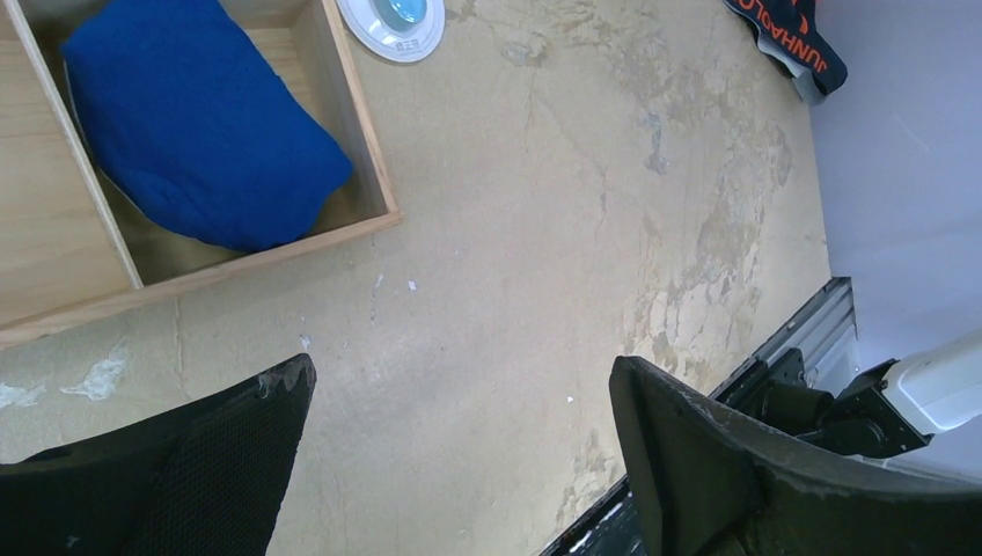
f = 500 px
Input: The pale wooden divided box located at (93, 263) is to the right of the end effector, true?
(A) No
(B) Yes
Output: (A) No
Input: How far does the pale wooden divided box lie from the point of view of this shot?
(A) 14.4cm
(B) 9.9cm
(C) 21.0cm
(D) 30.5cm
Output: (C) 21.0cm
